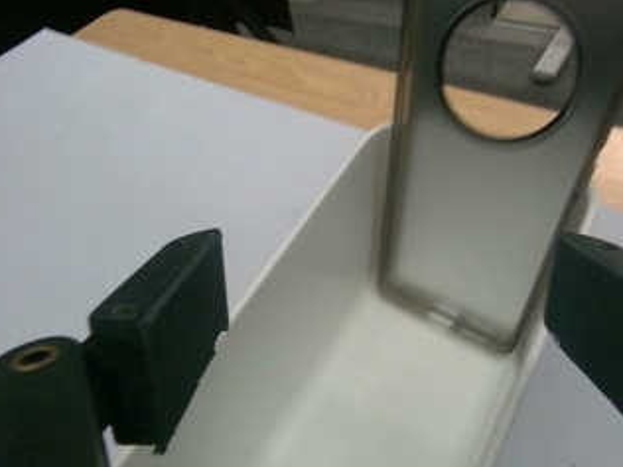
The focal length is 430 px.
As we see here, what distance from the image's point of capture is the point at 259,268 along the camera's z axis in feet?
0.927

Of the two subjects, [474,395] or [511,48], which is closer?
[474,395]

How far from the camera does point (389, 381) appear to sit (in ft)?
0.713

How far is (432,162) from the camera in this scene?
0.186 metres

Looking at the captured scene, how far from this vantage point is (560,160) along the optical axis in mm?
152

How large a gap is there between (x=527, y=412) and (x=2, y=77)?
0.608 meters

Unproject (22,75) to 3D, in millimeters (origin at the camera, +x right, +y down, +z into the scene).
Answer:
(-323, -177, 506)

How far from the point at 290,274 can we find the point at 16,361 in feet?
0.382

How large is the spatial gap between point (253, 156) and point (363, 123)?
0.102m

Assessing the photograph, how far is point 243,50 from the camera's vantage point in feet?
1.602

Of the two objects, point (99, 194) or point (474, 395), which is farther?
point (99, 194)

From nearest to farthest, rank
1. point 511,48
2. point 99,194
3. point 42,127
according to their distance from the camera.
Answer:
1. point 99,194
2. point 42,127
3. point 511,48

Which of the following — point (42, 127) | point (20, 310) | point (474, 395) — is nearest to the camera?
point (474, 395)

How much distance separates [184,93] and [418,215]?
0.994ft

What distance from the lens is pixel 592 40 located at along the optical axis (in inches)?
5.05

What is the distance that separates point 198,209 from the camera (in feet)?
1.071

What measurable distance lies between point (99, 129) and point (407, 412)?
1.215ft

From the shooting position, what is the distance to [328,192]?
0.579ft

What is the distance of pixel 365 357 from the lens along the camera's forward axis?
227mm

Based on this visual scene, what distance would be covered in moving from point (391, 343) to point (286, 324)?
7.0cm

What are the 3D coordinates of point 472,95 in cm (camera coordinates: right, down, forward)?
(14.0, -12.0, 36.3)

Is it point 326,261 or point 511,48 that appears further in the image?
point 511,48

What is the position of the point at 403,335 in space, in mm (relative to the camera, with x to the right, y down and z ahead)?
(50, 56, 229)
